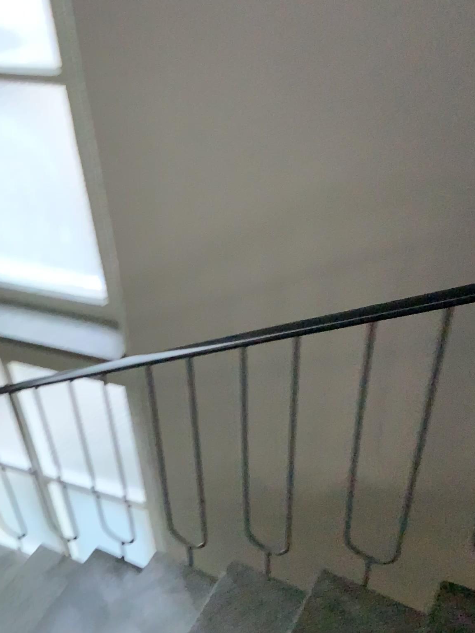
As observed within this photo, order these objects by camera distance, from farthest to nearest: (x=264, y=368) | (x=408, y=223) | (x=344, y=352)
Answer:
(x=264, y=368)
(x=344, y=352)
(x=408, y=223)

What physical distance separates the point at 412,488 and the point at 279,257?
92cm

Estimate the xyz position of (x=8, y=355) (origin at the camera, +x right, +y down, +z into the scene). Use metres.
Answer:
(-0.95, 0.16, 2.69)

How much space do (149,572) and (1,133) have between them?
1602mm

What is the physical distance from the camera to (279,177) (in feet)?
5.53

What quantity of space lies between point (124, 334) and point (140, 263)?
33cm

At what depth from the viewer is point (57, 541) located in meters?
2.87

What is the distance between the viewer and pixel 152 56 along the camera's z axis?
5.29 feet

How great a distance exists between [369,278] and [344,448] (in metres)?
0.68

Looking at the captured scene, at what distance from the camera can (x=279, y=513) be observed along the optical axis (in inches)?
97.5

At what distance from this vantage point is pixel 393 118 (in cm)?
150

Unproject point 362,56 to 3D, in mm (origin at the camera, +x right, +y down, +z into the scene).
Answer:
(269, -558, 1447)

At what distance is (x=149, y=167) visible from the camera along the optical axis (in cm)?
180

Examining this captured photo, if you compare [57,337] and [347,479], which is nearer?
[347,479]

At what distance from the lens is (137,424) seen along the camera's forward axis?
2.53m

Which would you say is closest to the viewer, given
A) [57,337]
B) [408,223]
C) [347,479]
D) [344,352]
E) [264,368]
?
[408,223]

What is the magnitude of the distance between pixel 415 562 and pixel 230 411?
0.87m

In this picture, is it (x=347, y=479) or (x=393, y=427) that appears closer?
(x=393, y=427)

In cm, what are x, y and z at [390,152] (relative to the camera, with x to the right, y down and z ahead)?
(35, -38, 155)

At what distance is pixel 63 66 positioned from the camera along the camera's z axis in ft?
6.10

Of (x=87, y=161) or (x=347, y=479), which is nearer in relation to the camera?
(x=87, y=161)

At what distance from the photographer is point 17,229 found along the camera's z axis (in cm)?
246

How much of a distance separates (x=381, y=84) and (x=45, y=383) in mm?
1477
